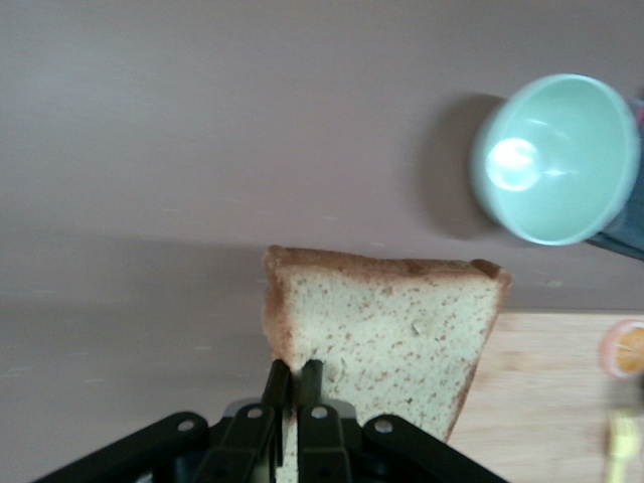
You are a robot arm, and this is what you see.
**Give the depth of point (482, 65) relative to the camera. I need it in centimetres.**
30.7

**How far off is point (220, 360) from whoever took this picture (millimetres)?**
308

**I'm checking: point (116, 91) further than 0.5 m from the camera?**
No.

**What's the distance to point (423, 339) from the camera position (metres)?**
0.162

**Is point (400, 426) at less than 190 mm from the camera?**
Yes.

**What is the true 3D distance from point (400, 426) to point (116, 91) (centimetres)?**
27.2

